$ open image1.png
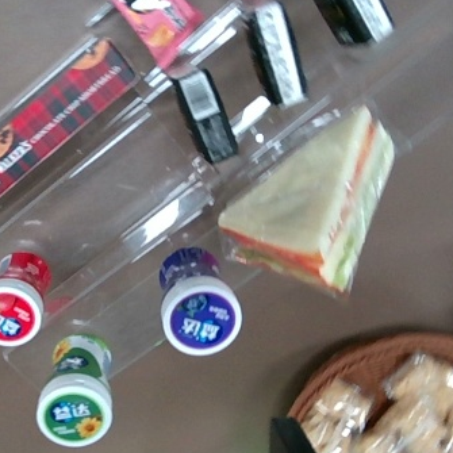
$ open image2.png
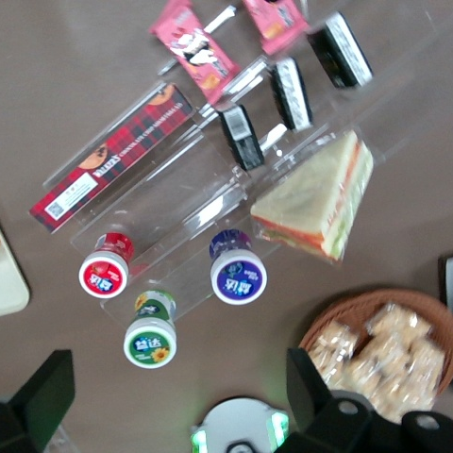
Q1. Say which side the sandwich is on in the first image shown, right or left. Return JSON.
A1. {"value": "right"}

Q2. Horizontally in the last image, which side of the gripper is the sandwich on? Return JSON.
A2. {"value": "right"}

